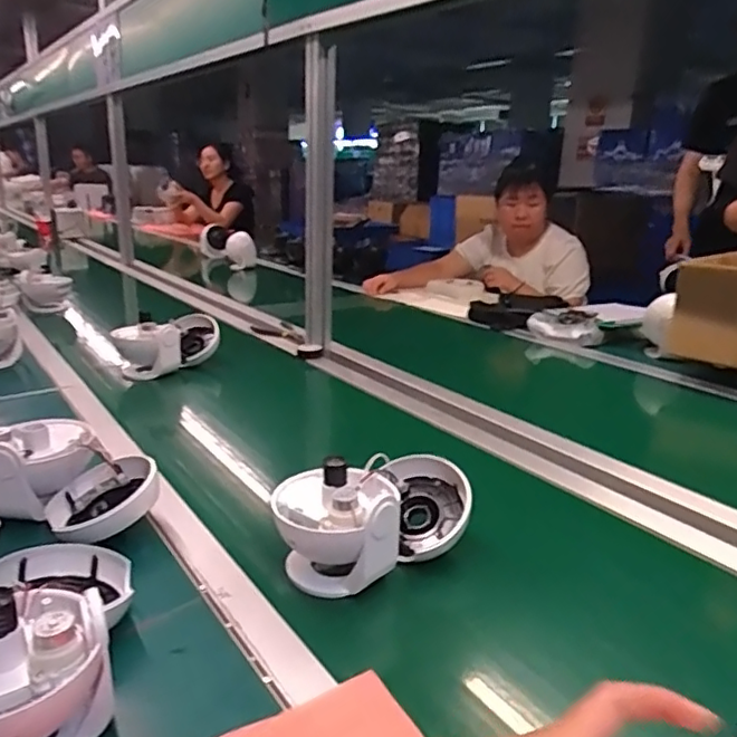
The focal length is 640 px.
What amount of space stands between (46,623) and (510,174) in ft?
5.85

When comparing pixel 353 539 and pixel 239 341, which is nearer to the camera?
pixel 353 539

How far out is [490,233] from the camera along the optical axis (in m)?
2.09

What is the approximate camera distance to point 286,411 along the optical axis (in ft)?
4.21

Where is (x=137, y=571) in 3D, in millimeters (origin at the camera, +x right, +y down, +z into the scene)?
(-218, 192, 609)

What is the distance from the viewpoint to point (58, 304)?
5.484 feet

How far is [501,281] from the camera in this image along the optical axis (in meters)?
1.93

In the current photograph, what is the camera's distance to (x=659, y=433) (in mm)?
1199

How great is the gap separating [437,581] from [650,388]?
0.76m

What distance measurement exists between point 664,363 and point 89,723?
3.948 ft

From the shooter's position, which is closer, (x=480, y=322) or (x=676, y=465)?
(x=676, y=465)

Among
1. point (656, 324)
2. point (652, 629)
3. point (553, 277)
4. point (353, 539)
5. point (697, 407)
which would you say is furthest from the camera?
point (553, 277)

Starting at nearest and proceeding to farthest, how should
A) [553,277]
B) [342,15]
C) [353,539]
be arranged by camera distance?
[353,539]
[342,15]
[553,277]

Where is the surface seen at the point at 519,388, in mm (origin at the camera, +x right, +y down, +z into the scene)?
(483, 62, 2057)

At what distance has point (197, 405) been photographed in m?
1.22

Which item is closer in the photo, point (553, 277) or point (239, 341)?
point (239, 341)

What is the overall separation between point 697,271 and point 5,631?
1.14 m

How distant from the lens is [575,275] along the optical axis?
6.372ft

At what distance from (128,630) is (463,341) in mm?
1446

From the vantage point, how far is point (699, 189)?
2.07 m

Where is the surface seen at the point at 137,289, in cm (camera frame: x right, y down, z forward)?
(-85.1, -29.0, 237.6)

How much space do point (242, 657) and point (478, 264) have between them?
1.79 metres

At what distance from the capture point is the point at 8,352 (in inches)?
46.70
